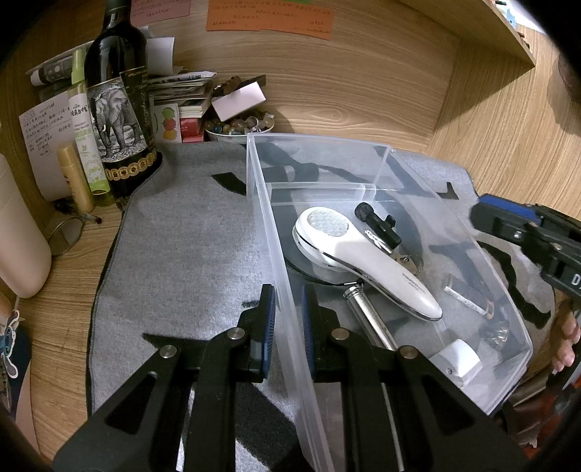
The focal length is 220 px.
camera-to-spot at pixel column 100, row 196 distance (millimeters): 215
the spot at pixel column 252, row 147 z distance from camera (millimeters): 174
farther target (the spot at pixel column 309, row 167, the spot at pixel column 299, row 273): spot at pixel column 309, row 167
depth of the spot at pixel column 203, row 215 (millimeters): 214
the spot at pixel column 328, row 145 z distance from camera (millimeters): 211
